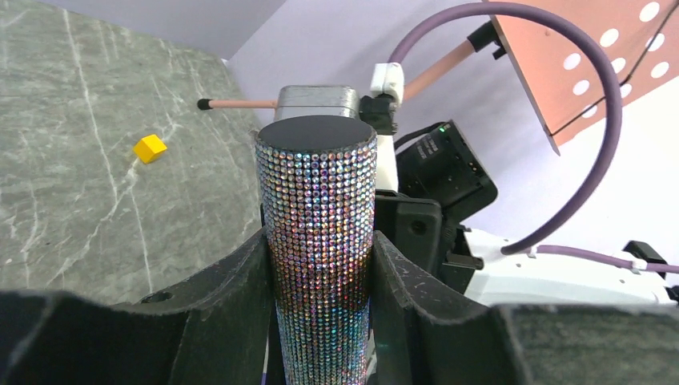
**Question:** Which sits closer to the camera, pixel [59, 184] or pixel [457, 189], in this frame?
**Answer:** pixel [457, 189]

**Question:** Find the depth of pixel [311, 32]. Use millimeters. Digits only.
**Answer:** 748

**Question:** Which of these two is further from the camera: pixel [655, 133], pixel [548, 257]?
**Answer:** pixel [655, 133]

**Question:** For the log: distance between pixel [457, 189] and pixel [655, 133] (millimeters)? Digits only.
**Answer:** 562

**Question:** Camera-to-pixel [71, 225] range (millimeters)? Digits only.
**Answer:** 343

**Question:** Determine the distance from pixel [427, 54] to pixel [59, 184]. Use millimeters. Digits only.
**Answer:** 619

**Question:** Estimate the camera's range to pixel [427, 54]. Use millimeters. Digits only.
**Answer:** 670

